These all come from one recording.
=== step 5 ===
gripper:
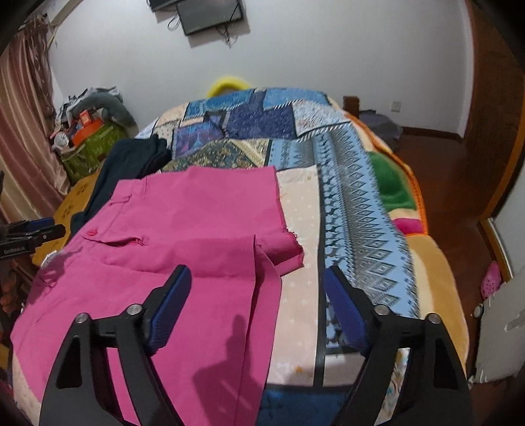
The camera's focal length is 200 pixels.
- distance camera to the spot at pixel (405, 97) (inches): 42
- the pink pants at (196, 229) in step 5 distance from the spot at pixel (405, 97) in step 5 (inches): 70
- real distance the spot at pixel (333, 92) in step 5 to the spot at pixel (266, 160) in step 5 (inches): 49
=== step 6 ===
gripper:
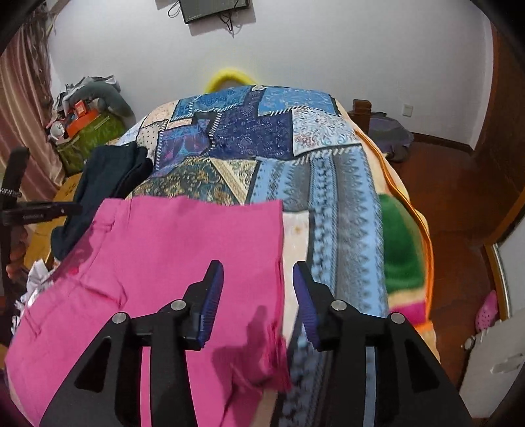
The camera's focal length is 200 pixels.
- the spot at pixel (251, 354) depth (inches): 6
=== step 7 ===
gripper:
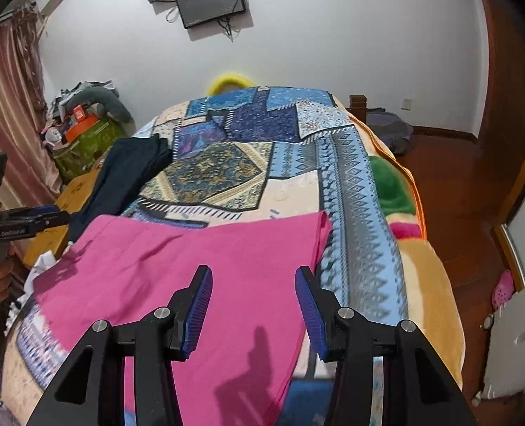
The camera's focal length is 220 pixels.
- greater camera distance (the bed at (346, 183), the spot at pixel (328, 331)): bed at (346, 183)
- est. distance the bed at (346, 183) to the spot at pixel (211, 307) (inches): 10
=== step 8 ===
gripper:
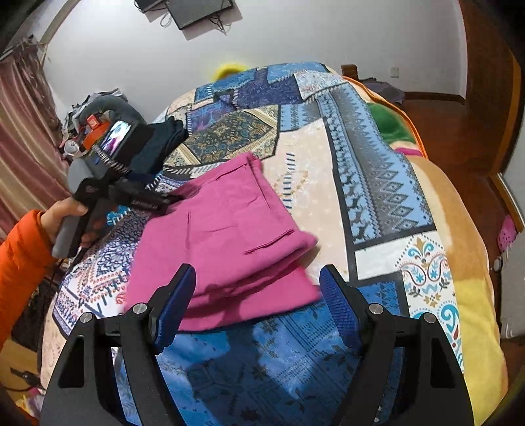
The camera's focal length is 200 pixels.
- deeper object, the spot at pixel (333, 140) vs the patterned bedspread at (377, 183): spot at pixel (333, 140)
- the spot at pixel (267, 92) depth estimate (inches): 20
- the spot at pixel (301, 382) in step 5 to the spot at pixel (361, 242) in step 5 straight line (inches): 5
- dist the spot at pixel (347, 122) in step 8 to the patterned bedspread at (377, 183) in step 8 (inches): 7
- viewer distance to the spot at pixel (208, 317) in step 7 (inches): 7
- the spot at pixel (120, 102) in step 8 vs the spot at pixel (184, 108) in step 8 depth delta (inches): 22
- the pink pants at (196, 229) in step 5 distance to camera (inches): 10
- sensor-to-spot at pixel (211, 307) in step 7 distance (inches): 8
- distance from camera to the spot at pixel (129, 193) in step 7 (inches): 15
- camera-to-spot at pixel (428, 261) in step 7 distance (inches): 7
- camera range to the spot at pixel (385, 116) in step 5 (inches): 48
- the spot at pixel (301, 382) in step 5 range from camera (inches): 5
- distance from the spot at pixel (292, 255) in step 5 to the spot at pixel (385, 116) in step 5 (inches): 66
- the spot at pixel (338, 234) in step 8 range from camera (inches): 7
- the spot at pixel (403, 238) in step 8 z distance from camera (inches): 5
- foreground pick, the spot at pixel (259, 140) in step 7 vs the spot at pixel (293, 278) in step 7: spot at pixel (293, 278) in step 7
